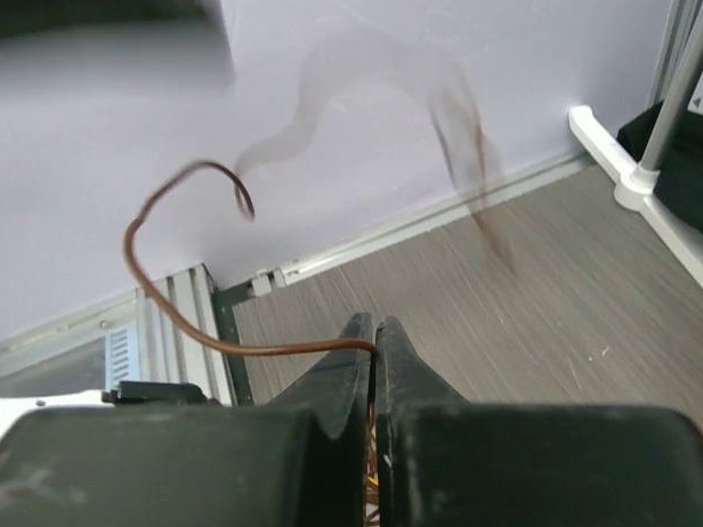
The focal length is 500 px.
Out of the surface at (473,337) and the surface at (215,256), closest to the camera is the surface at (473,337).
In camera coordinates, the surface at (143,353) has a depth of 22.5 inches.
The surface at (643,137) is at a depth of 23.9 inches.
The surface at (587,207) lies at roughly 23.3 inches from the camera.
